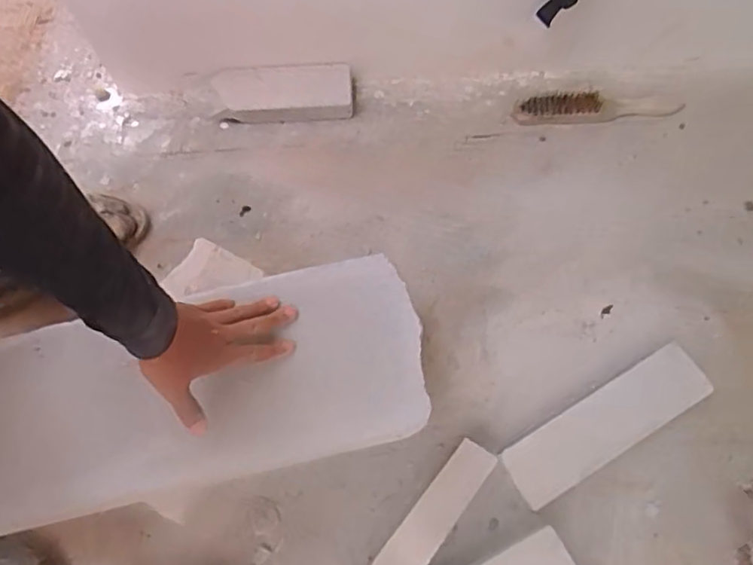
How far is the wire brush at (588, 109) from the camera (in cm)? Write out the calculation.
Opposite edges: (513, 111), (685, 104)
Real size across the view ≈ 25.8 cm
Size in the image = √((685 − 513)² + (111 − 104)²) = 172 px
Focal length ≈ 600 px
Distance = focal length × real size ÷ size in the image = 600 × 25.8 ÷ 172 = 90.0 cm
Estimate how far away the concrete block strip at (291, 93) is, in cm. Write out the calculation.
Opposite edges: (212, 87), (352, 81)
Real size across the view ≈ 21.8 cm
Size in the image = √((352 − 212)² + (87 − 81)²) = 140 px
Distance = focal length × real size ÷ size in the image = 600 × 21.8 ÷ 140 = 93.4 cm
